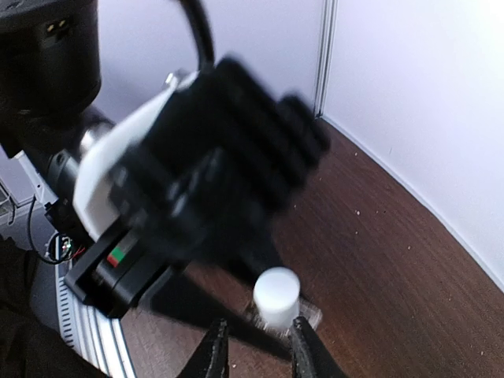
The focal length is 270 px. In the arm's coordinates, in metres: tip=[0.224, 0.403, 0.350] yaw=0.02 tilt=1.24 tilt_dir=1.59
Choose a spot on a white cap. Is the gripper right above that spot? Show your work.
White cap: at (277, 287)
Spot straight below the gripper: (260, 341)
Gap right in the image ≈ 0.006 m
Gap up in the image ≈ 0.014 m
Image right, in the arm's axes = (cos(yaw), sin(yaw)) = (cos(0.02), sin(0.02)) = (1.000, 0.020)
Image up, in the arm's axes = (-sin(yaw), cos(yaw)) = (-0.020, 1.000)
Move = gap right × image right + gap up × image up = 0.006 × (1.000, 0.020) + 0.014 × (-0.020, 1.000) = (0.006, 0.014) m
Goal = tip + move = (0.224, 0.403) + (0.006, 0.014) = (0.230, 0.417) m
Length of the move = √(0.006² + 0.014²) = 0.015 m
Lined up (within 0.02 m)? 0.015 < 0.02, so yes
